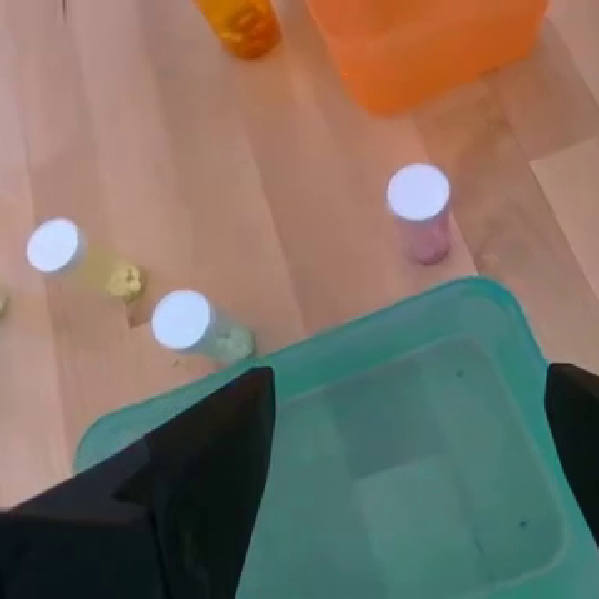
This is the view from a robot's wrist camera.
Input: Tell me the along-axis distance from the gripper's tips to the small pink bottle at (418, 192). Answer in m. Use a full sentence.
Output: Counting only the direction the gripper points, the small pink bottle at (418, 192) is ahead of the jaw tips by 0.133 m.
Input: Tell me the along-axis distance from the gripper's tips to the teal bin at (421, 508). Answer in m. Use a full sentence.
Output: Counting only the direction the gripper points, the teal bin at (421, 508) is ahead of the jaw tips by 0.104 m.
Input: Tell me the along-axis distance from the gripper's tips to the orange bin at (410, 47). Answer in m. Use a full sentence.
Output: Counting only the direction the gripper points, the orange bin at (410, 47) is ahead of the jaw tips by 0.188 m.
Input: Tell me the along-axis distance from the gripper's tips to the narrow bottle at (195, 330). Answer in m. Use a full sentence.
Output: Counting only the direction the gripper points, the narrow bottle at (195, 330) is ahead of the jaw tips by 0.110 m.
Input: To get my fingers lined up with the narrow bottle at (195, 330), which way and how far do I move sideways? Answer in m. Use a full sentence.
Output: I need to move sideways to line up with the narrow bottle at (195, 330), and the move is 0.082 m to the left.
Input: How far left or right should I steer the arm to line up with the teal bin at (421, 508)? Answer in m. Use a full sentence.
Output: The left-right offset of the teal bin at (421, 508) with respect to the end effector is 0.015 m to the right.
